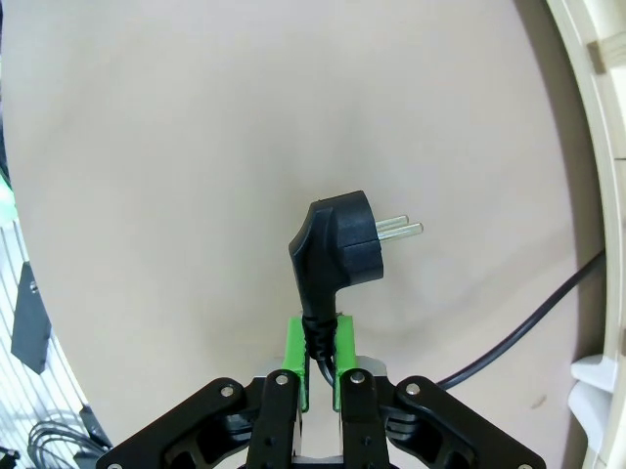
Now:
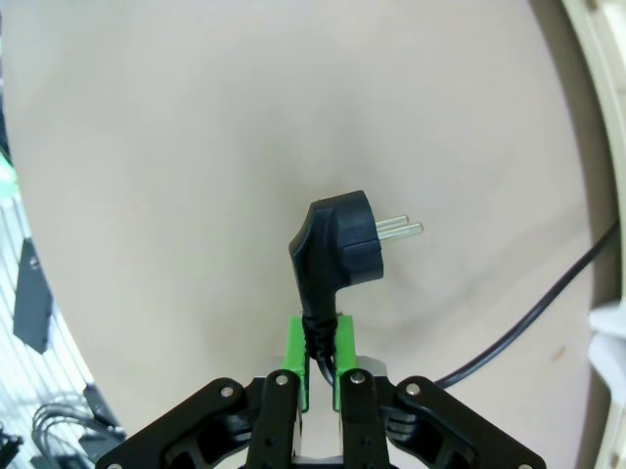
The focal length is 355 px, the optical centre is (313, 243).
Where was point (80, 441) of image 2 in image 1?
[75, 458]
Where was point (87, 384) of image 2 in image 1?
[84, 405]
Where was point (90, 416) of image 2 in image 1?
[86, 436]
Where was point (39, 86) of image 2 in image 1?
[39, 128]
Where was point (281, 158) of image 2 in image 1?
[277, 224]
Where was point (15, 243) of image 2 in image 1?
[14, 266]
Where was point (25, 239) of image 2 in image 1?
[25, 263]
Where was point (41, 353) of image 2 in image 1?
[39, 373]
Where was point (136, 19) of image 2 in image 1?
[136, 67]
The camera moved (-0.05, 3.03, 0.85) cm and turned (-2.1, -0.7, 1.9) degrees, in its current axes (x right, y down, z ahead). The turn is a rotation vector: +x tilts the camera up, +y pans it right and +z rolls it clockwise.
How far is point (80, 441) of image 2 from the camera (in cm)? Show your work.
Same point in image 1: (75, 458)
Lens distortion: too large to triangulate
Depth by eye ≈ 38.6 cm
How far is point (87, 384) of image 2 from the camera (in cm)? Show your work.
Same point in image 1: (84, 405)
Lens distortion: too large to triangulate
Depth by eye ≈ 37.9 cm
